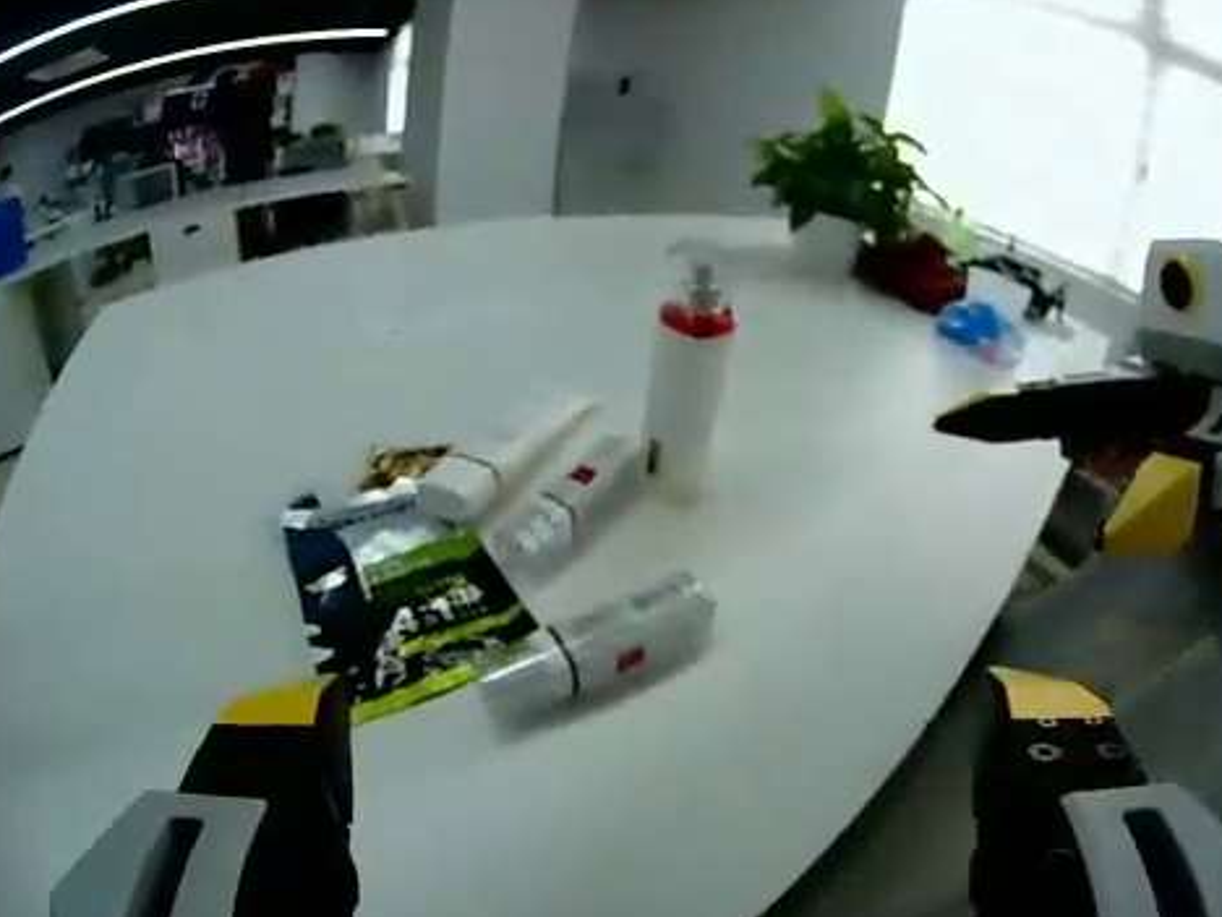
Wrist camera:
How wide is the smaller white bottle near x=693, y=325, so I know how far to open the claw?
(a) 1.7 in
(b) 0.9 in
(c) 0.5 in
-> (a) 1.7 in
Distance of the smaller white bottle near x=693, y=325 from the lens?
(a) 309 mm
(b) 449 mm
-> (a) 309 mm
